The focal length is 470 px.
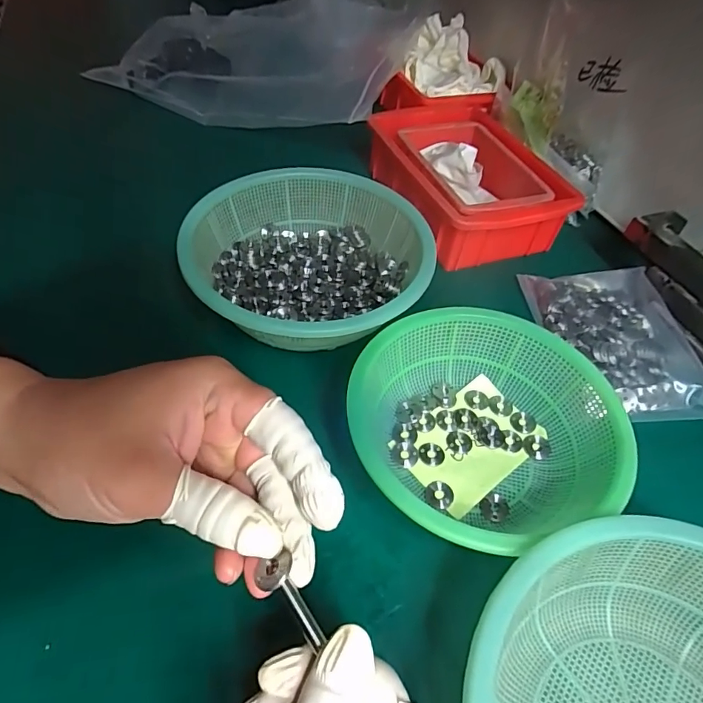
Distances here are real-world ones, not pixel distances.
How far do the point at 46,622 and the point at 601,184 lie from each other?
587 mm

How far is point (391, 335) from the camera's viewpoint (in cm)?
31.2

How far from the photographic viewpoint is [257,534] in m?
0.184

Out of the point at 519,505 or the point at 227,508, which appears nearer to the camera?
the point at 227,508

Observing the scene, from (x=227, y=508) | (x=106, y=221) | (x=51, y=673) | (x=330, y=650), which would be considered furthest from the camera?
(x=106, y=221)

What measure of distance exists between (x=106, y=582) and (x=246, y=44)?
713 mm

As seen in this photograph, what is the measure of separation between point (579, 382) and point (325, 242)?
0.242 meters

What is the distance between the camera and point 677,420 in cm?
34.4

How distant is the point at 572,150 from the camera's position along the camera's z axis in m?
0.477

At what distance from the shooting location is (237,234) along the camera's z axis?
406 millimetres

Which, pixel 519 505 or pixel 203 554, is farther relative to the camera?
pixel 519 505

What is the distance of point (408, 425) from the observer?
1.057 feet

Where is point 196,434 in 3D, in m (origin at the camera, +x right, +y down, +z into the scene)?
(-0.066, 0.035, 0.198)

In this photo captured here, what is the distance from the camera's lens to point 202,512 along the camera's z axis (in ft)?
0.600

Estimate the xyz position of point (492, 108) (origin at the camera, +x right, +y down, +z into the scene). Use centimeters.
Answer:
(16.8, -29.0, 55.9)

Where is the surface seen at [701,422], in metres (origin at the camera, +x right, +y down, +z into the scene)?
(0.255, 0.052, 0.341)

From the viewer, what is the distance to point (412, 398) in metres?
0.337

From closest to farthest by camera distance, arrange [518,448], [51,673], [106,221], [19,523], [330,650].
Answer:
[330,650], [51,673], [19,523], [518,448], [106,221]

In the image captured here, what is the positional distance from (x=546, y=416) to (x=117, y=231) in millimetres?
583

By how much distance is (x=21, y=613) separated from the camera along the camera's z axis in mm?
236

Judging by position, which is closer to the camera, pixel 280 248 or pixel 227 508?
pixel 227 508

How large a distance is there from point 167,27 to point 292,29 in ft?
0.600

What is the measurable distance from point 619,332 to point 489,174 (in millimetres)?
210
